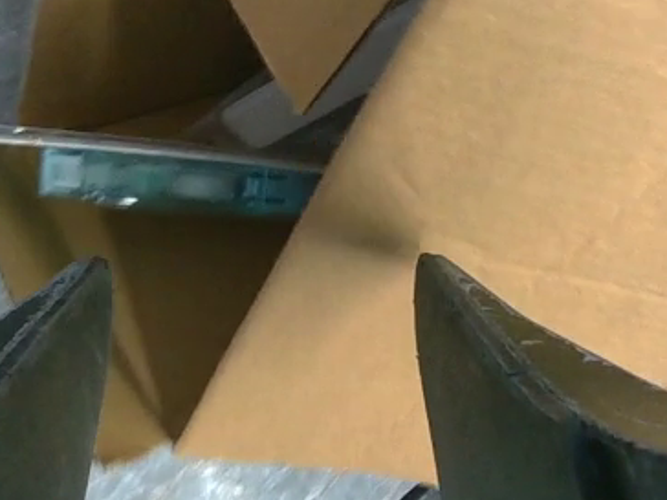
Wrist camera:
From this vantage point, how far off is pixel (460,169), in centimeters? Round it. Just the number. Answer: 13
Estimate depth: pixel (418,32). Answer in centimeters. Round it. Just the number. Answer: 11
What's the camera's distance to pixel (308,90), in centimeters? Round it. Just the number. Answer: 12
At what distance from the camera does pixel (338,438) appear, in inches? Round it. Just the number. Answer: 8
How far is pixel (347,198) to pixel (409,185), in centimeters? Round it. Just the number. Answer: 1
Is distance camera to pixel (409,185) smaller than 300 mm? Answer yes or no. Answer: Yes
